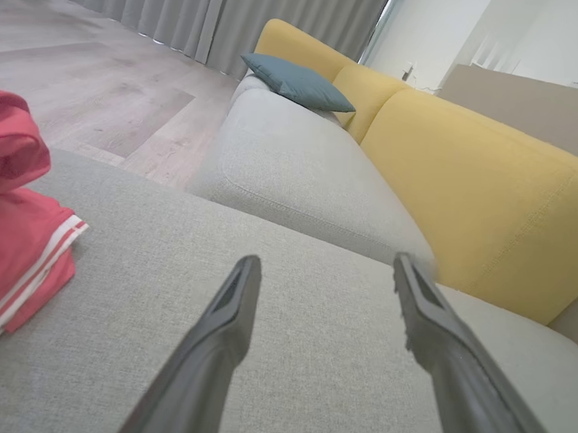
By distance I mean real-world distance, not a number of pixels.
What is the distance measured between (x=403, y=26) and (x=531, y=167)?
8.114ft

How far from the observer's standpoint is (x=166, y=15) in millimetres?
3295

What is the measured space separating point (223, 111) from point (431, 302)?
2443mm

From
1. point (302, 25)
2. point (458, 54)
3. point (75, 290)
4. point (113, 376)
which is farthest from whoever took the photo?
point (302, 25)

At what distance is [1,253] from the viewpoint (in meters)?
0.189

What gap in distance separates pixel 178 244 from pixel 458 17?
2.182m

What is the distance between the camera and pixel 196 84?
264.5 cm

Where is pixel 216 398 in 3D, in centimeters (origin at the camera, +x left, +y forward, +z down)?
(1.5, 7.0, 3.8)

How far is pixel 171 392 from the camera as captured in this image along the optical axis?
0.203 ft

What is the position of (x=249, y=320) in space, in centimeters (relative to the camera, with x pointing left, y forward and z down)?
(1.0, 8.9, 2.7)

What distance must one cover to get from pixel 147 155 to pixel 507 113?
1.381m

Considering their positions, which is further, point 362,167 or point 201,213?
point 362,167

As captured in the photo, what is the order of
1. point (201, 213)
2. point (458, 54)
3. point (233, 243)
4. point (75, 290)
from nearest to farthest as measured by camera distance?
1. point (75, 290)
2. point (233, 243)
3. point (201, 213)
4. point (458, 54)

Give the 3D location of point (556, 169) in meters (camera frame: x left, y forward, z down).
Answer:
(-0.548, 0.638, -0.098)

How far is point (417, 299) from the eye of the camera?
0.081m

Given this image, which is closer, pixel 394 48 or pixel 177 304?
pixel 177 304

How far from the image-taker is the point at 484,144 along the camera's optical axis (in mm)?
843

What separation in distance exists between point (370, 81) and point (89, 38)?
1.888 m

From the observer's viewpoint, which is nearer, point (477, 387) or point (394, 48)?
point (477, 387)

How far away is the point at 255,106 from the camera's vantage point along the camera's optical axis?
117.1cm

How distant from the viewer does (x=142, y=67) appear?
2.359m

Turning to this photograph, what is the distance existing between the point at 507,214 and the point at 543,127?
0.611m

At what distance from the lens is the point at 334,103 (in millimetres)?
1757
